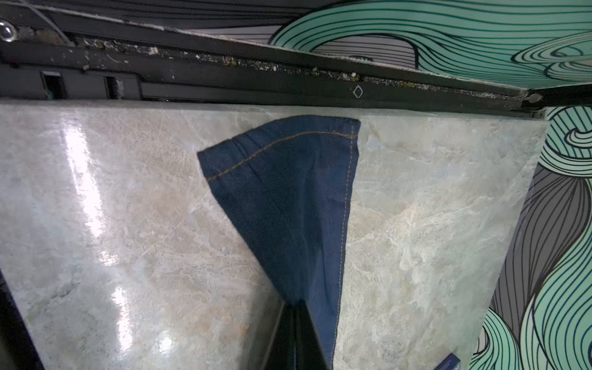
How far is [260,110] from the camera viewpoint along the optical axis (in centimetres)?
16.2

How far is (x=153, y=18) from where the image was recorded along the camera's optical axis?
151mm

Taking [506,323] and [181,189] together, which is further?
[506,323]

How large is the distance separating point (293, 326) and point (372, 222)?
0.647 ft

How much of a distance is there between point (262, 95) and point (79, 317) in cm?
21.2

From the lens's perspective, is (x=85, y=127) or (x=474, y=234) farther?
(x=474, y=234)

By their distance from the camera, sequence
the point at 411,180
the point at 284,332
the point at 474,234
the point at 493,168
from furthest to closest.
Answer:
the point at 474,234, the point at 493,168, the point at 411,180, the point at 284,332

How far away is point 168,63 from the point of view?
172 millimetres

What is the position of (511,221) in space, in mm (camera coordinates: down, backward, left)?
(58, -415, -440)

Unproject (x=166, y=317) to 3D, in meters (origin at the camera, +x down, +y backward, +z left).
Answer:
(0.098, -0.172, 0.104)

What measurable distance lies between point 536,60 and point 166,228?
40.8cm

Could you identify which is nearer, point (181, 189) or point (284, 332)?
point (284, 332)

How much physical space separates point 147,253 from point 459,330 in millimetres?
609

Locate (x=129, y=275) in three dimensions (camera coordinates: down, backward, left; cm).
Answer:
(5.9, -15.3, 11.9)

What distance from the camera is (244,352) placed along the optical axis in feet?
0.709

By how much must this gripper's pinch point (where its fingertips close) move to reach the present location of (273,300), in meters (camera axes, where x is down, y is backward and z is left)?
(0.055, -0.120, 0.018)

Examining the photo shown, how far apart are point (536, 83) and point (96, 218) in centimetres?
59.8

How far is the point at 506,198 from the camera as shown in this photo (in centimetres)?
37.8

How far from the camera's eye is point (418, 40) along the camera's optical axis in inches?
7.32

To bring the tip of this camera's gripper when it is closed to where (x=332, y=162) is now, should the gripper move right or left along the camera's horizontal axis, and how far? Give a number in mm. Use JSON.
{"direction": "right", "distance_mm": 40}

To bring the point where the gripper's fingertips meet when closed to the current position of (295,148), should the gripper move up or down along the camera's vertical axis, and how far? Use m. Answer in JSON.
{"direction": "up", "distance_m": 0.084}

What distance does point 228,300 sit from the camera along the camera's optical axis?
0.631 ft

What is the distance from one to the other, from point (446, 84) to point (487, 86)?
105 millimetres

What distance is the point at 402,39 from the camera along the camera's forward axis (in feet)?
0.605

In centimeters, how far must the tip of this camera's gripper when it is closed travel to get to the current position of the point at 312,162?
12.0

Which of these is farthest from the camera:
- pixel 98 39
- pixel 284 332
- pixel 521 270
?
pixel 521 270

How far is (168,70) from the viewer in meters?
0.171
